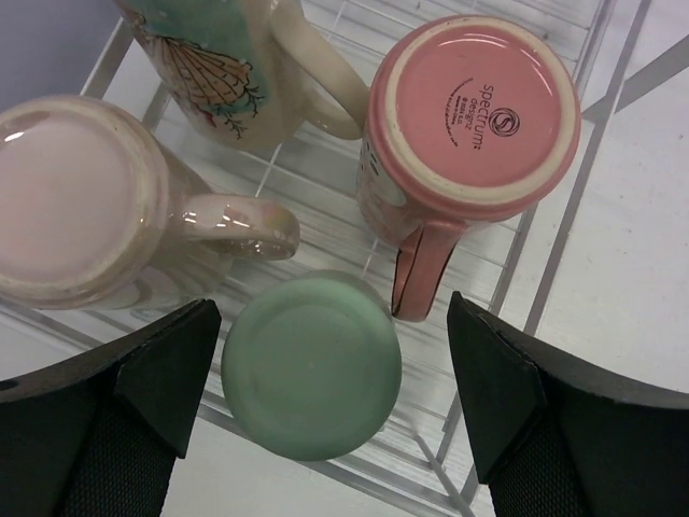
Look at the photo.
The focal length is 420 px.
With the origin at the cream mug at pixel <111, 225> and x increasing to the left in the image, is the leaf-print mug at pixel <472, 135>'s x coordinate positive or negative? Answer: negative
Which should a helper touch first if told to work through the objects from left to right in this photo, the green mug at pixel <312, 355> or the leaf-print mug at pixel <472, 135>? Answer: the green mug
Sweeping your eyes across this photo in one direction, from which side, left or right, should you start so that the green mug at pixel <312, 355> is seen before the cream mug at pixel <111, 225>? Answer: right
